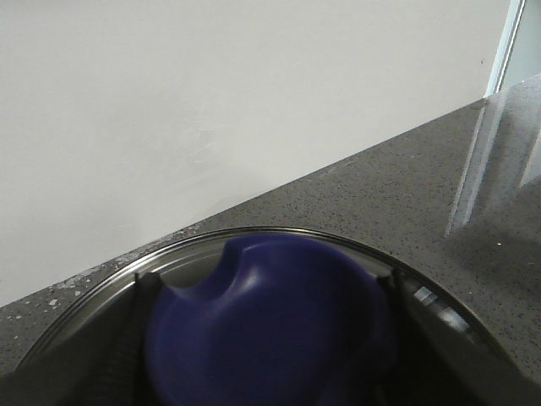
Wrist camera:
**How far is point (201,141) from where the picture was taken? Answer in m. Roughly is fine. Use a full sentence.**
Along the camera's viewing axis, point (201,141) is 0.40 m out.

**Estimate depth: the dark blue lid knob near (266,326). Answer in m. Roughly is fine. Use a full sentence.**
The image puts the dark blue lid knob near (266,326) at a depth of 0.09 m.

